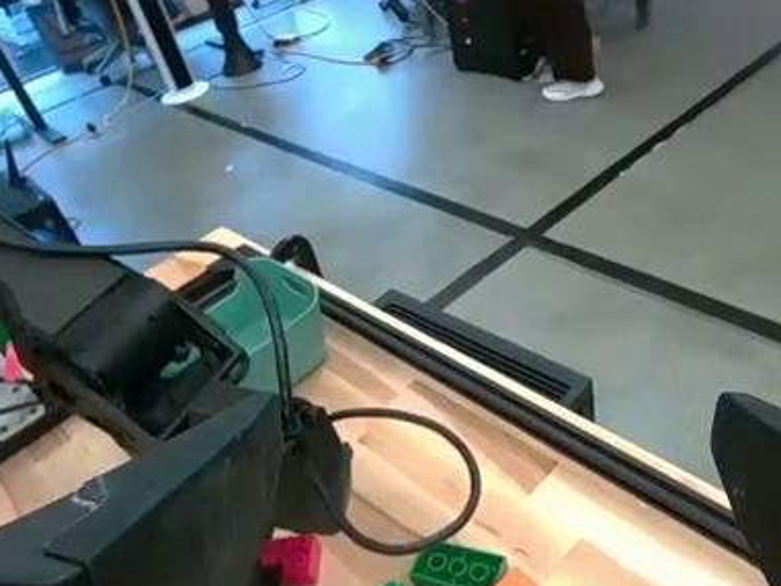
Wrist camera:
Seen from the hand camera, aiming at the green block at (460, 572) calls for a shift down.
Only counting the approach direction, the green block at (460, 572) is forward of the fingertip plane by 11 in.
